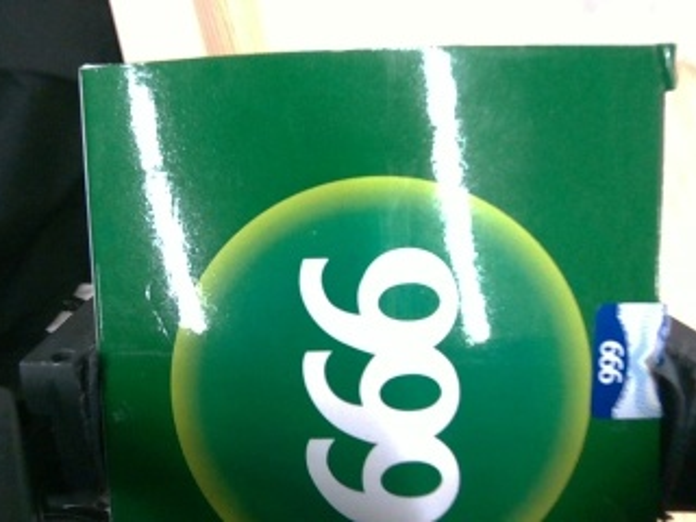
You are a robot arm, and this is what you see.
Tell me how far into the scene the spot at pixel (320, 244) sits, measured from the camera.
Relative to the camera, the spot at pixel (320, 244) sits at a depth of 65 millimeters.
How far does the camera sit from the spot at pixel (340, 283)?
From the viewpoint of this photo, the spot at pixel (340, 283) is 65 millimeters away.
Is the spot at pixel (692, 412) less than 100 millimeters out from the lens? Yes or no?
Yes
